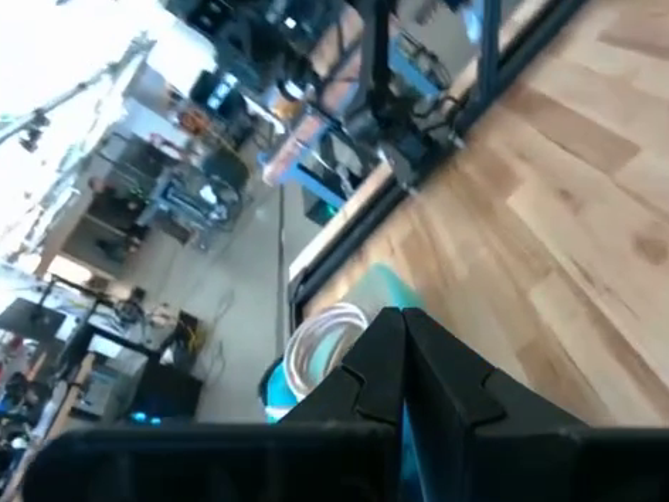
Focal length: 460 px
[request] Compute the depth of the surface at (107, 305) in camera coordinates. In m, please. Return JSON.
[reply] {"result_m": 4.54}
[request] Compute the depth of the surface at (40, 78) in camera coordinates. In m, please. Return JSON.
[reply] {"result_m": 4.32}
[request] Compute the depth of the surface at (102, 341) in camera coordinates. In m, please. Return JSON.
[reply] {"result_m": 4.04}
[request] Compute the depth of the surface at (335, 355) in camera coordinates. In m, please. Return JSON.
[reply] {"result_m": 0.64}
